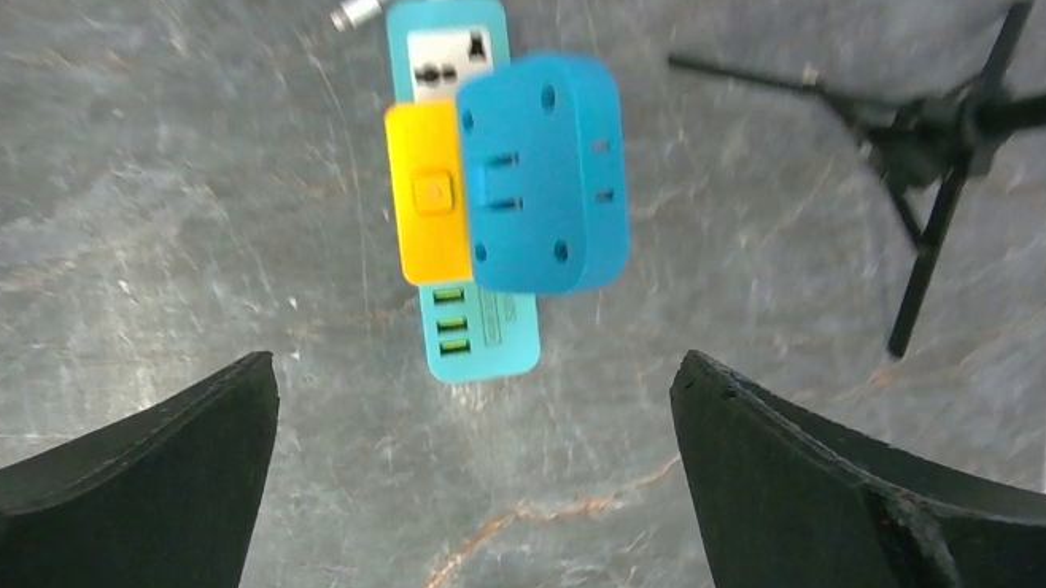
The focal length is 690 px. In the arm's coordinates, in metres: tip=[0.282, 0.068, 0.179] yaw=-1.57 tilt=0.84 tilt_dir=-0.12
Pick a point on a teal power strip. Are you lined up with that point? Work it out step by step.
Teal power strip: at (482, 324)
Where the gripper would land if it went straight down: (436, 310)
Error right in the image ≈ 0.019 m
Error up in the image ≈ -0.006 m
Image right, in the arm's axes = (cos(yaw), sin(yaw)) = (cos(-1.57), sin(-1.57)) = (0.001, -1.000)
Image up, in the arm's axes = (-sin(yaw), cos(yaw)) = (1.000, 0.001)
Move = error right × image right + error up × image up = 0.019 × (0.001, -1.000) + (-0.006) × (1.000, 0.001) = (-0.006, -0.019) m
New position = tip + move = (0.282, 0.068) + (-0.006, -0.019) = (0.276, 0.049) m
Length of the move = √((-0.006)² + (-0.019)²) = 0.01992 m
Lined up (within 0.02 m)? 0.01992 < 0.02, so yes
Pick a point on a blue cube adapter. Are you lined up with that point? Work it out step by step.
Blue cube adapter: at (538, 112)
Where the gripper would land if it went straight down: (436, 310)
Error right in the image ≈ 0.021 m
Error up in the image ≈ 0.062 m
Image right, in the arm's axes = (cos(yaw), sin(yaw)) = (cos(-1.57), sin(-1.57)) = (0.001, -1.000)
Image up, in the arm's axes = (-sin(yaw), cos(yaw)) = (1.000, 0.001)
Move = error right × image right + error up × image up = 0.021 × (0.001, -1.000) + 0.062 × (1.000, 0.001) = (0.062, -0.021) m
New position = tip + move = (0.282, 0.068) + (0.062, -0.021) = (0.344, 0.047) m
Length of the move = √(0.062² + (-0.021)²) = 0.065 m
Lined up (within 0.02 m)? 0.065 ≥ 0.02, so no
